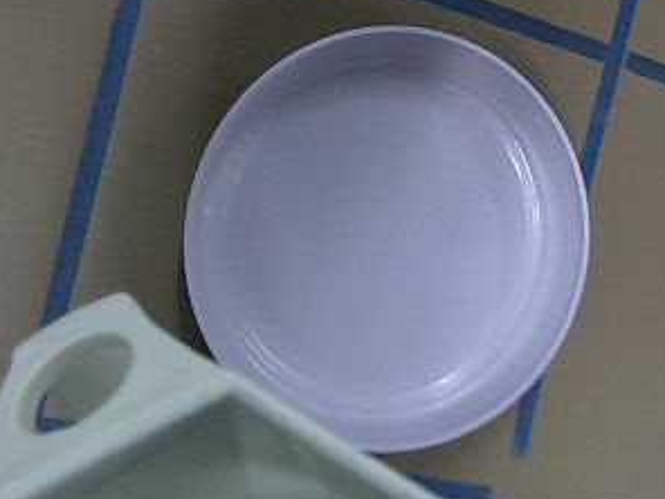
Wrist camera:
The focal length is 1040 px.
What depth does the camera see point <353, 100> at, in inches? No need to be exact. about 19 in
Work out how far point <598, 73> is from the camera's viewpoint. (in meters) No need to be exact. about 0.53 m
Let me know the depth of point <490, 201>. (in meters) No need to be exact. about 0.51 m
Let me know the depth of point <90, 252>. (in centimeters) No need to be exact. about 47 cm
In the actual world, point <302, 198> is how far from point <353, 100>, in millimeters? about 52 mm
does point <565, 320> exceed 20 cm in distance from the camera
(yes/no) yes
